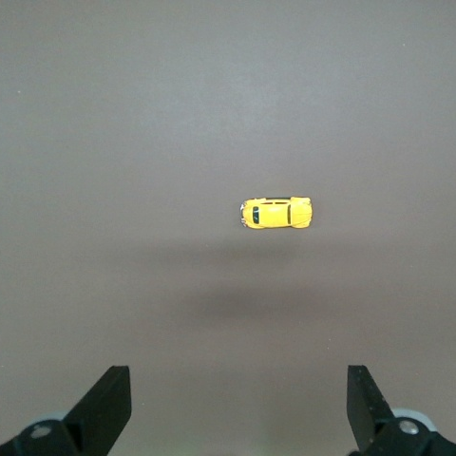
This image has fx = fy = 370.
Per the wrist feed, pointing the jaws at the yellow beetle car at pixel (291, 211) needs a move up.
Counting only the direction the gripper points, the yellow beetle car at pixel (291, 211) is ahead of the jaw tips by 16 in.
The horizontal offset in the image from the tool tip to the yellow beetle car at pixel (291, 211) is 2 in to the right.
